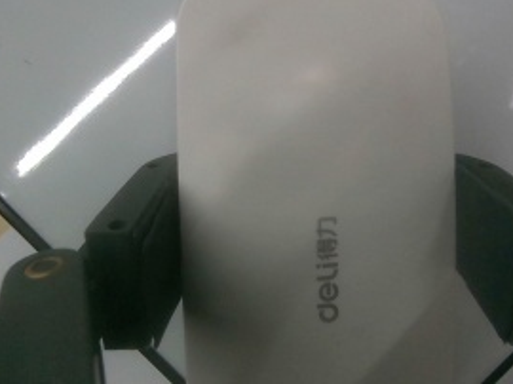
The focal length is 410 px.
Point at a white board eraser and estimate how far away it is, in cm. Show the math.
Position in the image: (316, 151)
Edge pixels: (179, 176), (453, 176)
Apparent size = 453 − 179 = 274 px
Actual size ≈ 6.2 cm
Distance from the camera = focal length × actual size ÷ apparent size = 410 × 6.2 ÷ 274 = 9.3 cm
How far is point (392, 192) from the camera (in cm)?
9.2
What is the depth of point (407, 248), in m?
0.091
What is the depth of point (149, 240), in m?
0.072
